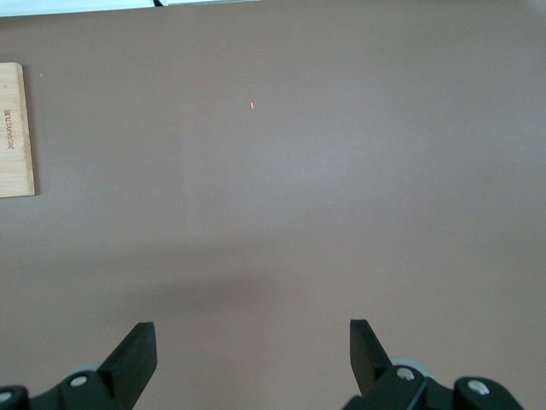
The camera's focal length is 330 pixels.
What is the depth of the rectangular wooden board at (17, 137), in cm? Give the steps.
True span ≈ 23.8 cm
Edge pixels: (17, 64), (17, 196)
Span in pixels = 196 − 64 = 132 px
Depth = focal length × true span ÷ span in pixels = 330 × 23.8 ÷ 132 = 59.5 cm
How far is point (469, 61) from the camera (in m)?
0.61
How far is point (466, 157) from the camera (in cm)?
61.8
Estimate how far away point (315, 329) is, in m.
0.62
